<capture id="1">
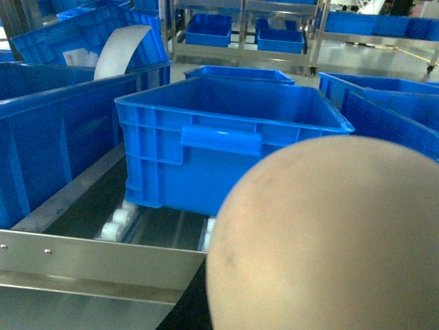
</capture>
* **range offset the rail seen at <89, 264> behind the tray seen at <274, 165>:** 261mm.
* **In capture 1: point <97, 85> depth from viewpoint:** 521mm.
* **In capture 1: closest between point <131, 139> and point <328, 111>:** Point <131, 139>.
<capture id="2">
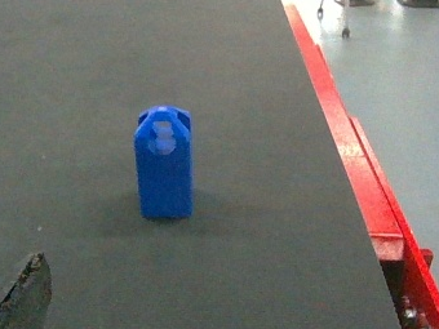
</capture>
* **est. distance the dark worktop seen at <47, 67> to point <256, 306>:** 550mm.
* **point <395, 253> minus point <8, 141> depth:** -143mm.
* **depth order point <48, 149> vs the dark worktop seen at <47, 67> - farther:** The dark worktop seen at <47, 67>.
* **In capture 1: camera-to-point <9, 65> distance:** 699mm.
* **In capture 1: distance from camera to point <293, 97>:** 746mm.
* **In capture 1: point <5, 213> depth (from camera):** 352mm.
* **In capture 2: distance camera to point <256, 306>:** 380mm.
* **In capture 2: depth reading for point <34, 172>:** 528mm.
